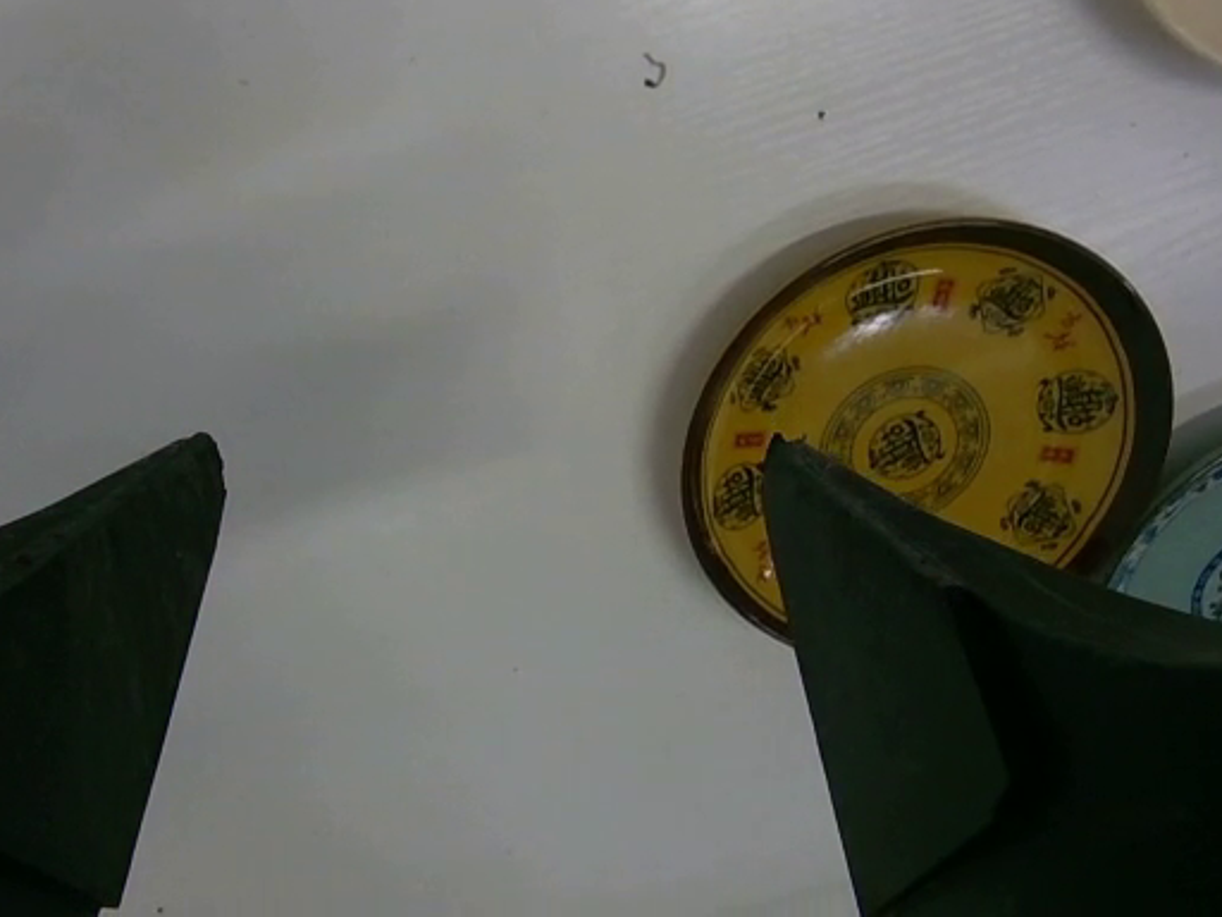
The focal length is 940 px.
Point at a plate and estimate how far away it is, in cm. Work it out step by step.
Pixel: (970, 361)
Endpoints: (684, 466), (1167, 363)
Apparent span = sqrt((1167 - 684)^2 + (466 - 363)^2) = 494 px
Real span ≈ 14.8 cm
Distance = focal length * real span / apparent span = 940 * 14.8 / 494 = 28.2 cm
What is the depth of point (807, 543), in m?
0.13
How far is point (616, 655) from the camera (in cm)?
32.4
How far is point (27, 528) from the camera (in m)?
0.10
